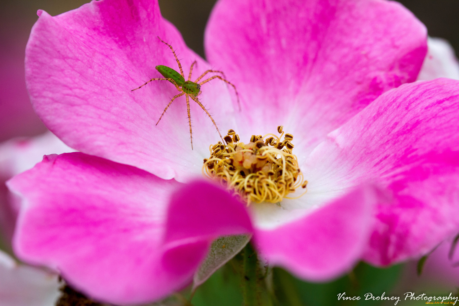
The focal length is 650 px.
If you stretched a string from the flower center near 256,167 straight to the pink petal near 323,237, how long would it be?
Roughly 1.4 inches
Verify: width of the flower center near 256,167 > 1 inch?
No
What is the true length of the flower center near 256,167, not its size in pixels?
Roughly 0.8 inches
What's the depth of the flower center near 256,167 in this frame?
Roughly 4.7 inches
